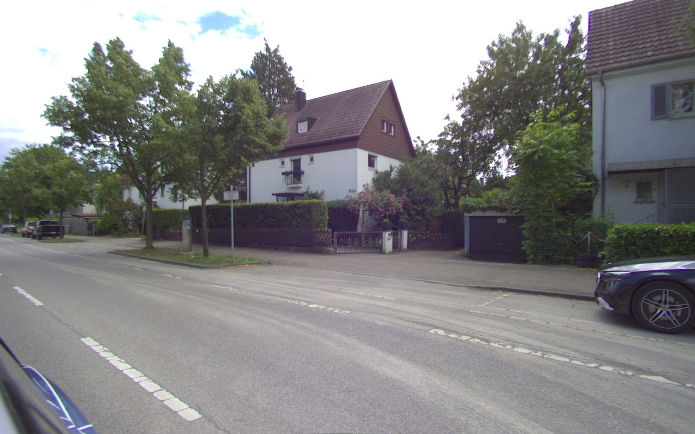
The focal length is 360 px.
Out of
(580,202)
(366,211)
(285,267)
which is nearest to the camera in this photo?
(285,267)

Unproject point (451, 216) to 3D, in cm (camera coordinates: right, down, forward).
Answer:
(761, 5, 2511)

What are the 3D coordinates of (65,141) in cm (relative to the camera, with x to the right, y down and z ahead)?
(-1216, -317, 1587)

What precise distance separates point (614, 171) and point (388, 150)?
46.5 ft

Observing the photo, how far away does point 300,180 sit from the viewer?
25.9m

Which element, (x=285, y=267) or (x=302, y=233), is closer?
(x=285, y=267)

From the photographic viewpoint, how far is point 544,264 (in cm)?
1127

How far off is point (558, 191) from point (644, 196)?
3.31 meters

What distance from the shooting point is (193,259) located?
14.1 metres

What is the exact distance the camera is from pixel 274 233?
17.7 m

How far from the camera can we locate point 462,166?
30079 millimetres

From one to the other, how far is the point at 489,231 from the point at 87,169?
67.4 ft

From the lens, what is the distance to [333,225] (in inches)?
800

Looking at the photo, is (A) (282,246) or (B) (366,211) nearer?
(A) (282,246)

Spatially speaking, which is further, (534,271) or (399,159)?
(399,159)

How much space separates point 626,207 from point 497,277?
7.43m

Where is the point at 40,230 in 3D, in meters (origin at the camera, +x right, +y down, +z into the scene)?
(-29.04, 1.40, 34.77)

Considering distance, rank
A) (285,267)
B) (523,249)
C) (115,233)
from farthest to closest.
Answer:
1. (115,233)
2. (523,249)
3. (285,267)

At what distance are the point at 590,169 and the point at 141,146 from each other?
61.6 ft

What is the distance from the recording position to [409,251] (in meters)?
18.3

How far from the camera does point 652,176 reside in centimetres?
1233

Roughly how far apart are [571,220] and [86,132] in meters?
19.8

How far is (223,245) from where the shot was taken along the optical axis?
20599mm
